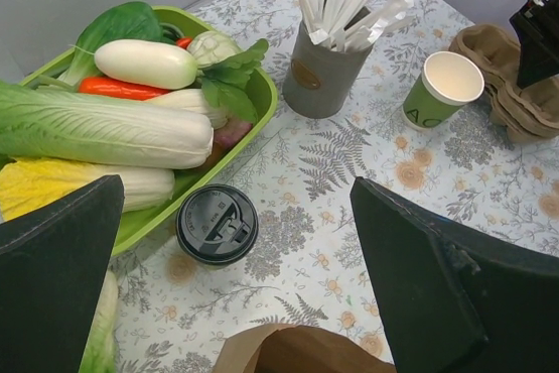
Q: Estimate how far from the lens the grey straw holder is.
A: approx. 0.545 metres
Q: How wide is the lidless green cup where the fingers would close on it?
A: approx. 0.079 metres
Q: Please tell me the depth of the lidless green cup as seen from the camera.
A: approx. 0.557 metres
